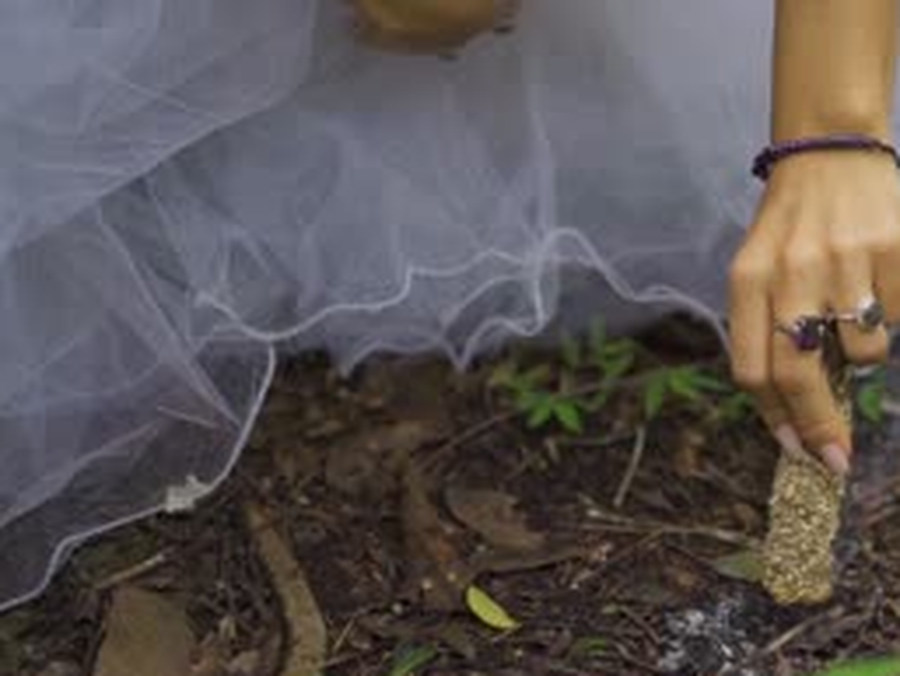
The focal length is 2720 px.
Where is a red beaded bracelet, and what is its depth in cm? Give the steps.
Position in the image: (817, 145)
Endpoints: (754, 159), (891, 145)
Apparent size = √((891 − 754)² + (159 − 145)²) = 138 px
Real size ≈ 5.9 cm
Depth = focal length × real size / apparent size = 2720 × 5.9 / 138 = 116.3 cm
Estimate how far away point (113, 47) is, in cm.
117.0
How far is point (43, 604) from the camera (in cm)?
121.7
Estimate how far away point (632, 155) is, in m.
1.343
